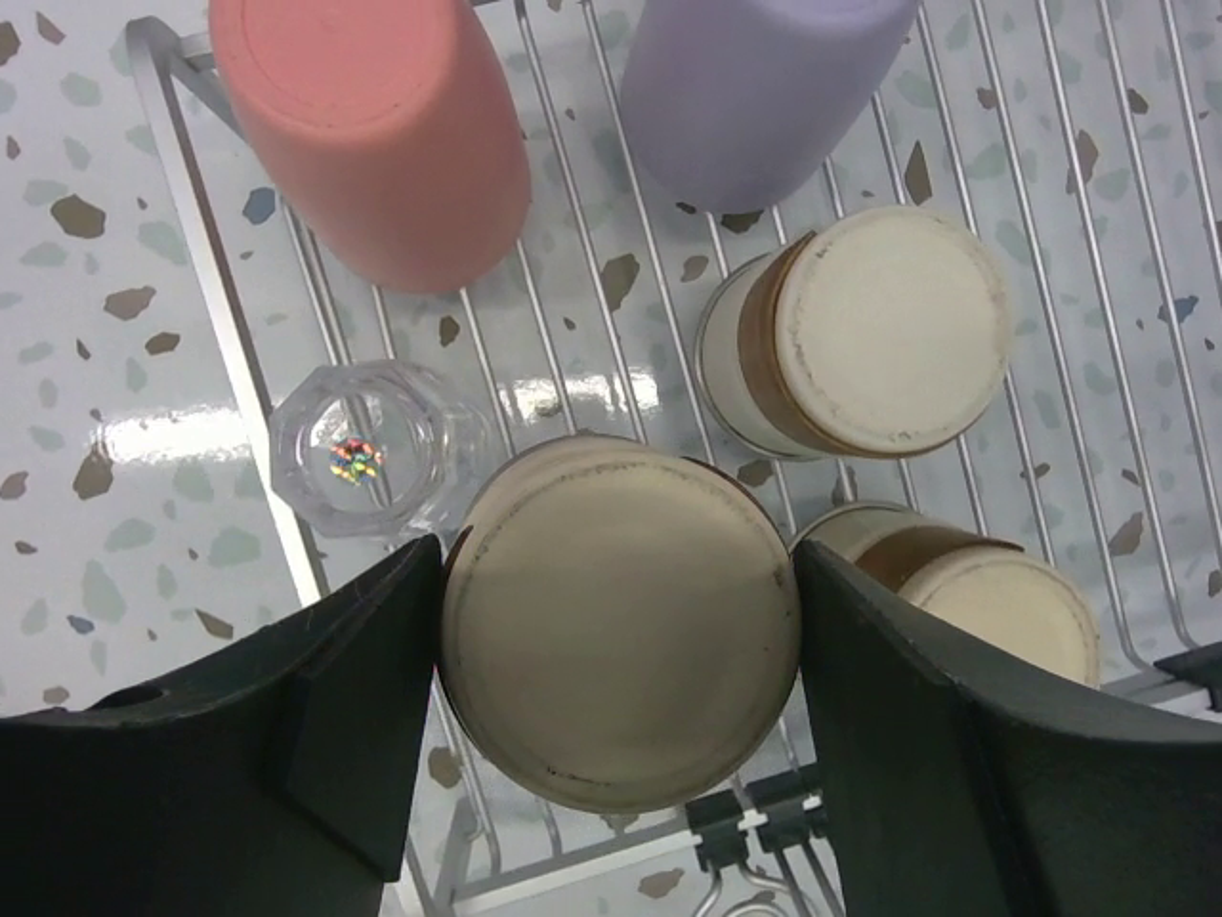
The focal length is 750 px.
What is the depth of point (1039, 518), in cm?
33.3
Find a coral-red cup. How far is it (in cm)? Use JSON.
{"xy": [371, 104], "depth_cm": 15.8}
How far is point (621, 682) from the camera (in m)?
0.126
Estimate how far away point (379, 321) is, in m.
0.309
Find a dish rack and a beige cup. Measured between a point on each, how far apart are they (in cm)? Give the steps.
Dish rack: at (1062, 472), depth: about 33.4 cm
Beige cup: at (978, 583), depth: about 20.1 cm
Gap in the image plane: about 10.5 cm
Depth gap = 33.4 - 20.1 = 13.3 cm
Straight-line distance = sqrt(gap in the image plane^2 + depth gap^2) = sqrt(10.5^2 + 13.3^2) = 16.9 cm
